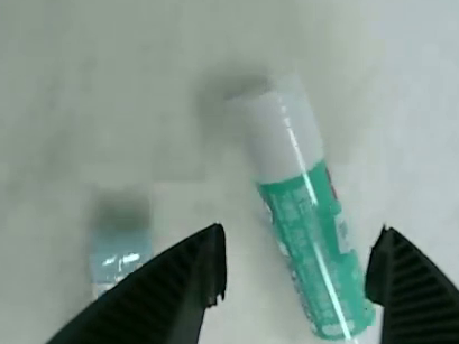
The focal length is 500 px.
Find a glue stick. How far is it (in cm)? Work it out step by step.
Position in the image: (292, 177)
Edge pixels: (277, 238), (343, 218)
Size in pixels = √((343 - 277)² + (238 - 218)²) = 69 px
Actual size ≈ 1.9 cm
Depth = focal length × actual size / size in pixels = 500 × 1.9 / 69 = 13.8 cm
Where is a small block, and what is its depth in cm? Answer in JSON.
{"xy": [120, 257], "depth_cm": 12.7}
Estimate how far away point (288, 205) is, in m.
0.130
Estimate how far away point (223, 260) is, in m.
0.125
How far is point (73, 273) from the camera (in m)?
0.139
